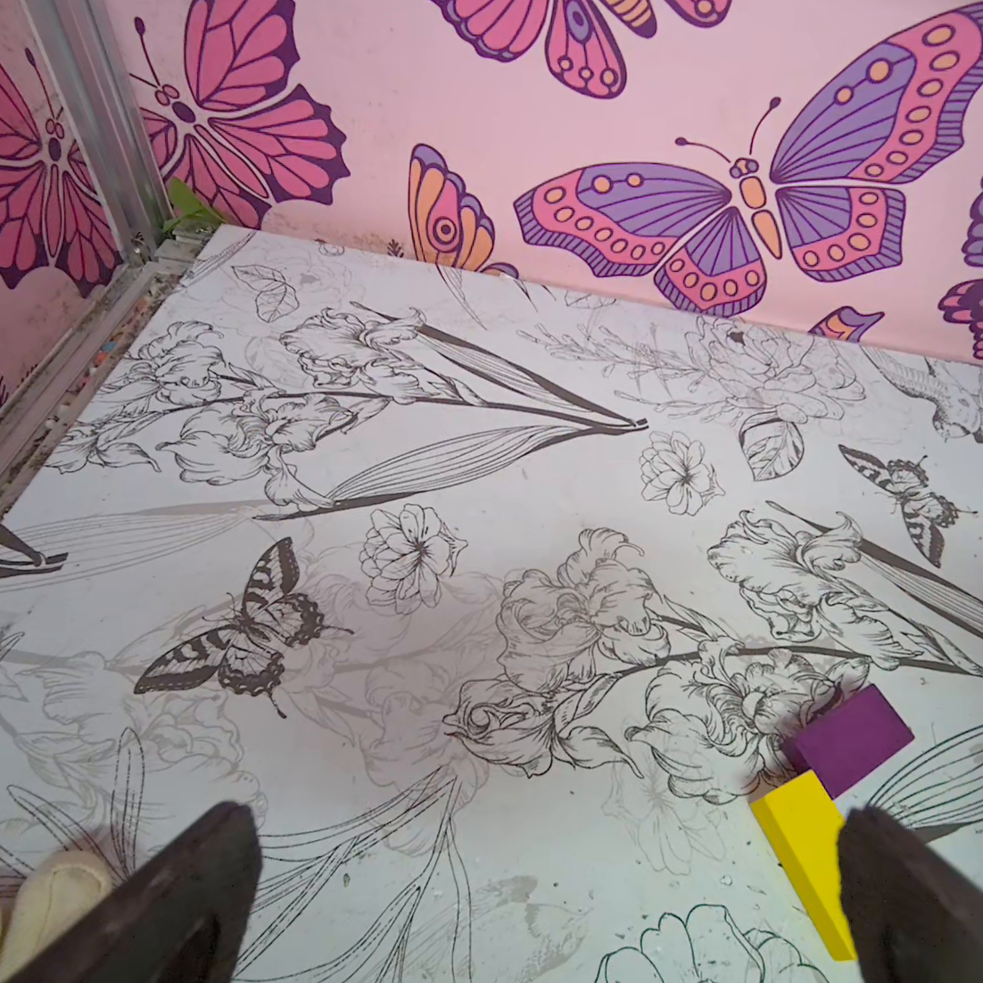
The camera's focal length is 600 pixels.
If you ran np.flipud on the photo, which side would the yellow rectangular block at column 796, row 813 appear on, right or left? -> Right.
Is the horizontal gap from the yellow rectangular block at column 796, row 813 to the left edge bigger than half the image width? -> Yes.
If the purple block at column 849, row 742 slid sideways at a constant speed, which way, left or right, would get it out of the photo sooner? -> Right.
